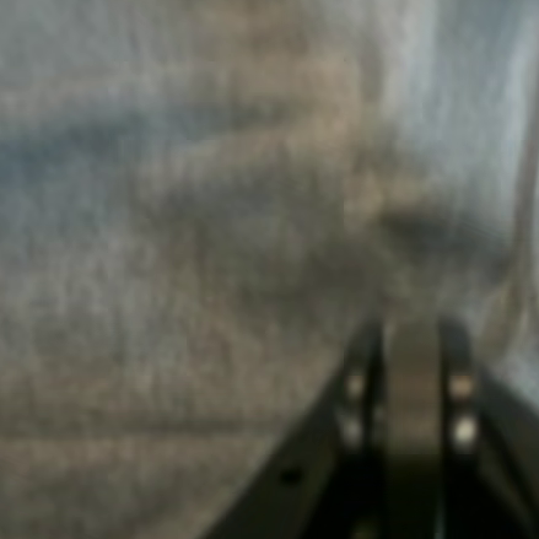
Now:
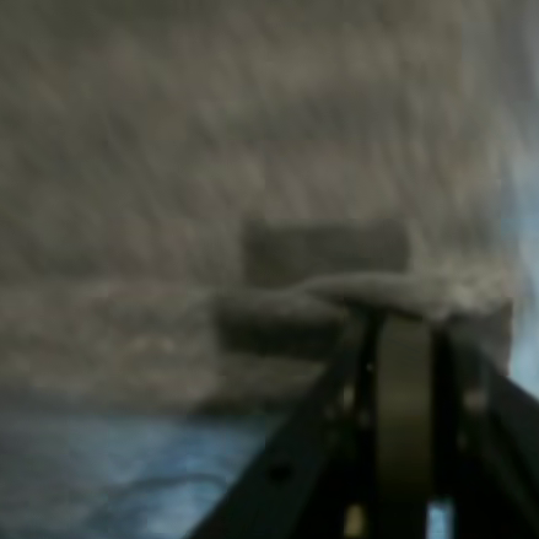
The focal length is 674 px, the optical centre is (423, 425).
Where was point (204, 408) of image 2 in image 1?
out of view
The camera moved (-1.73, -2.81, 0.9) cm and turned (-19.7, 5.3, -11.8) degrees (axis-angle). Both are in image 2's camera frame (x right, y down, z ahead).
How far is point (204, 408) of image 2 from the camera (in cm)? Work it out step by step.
Match in image 1: out of view, so can't triangulate
Depth ~ 15.3 cm
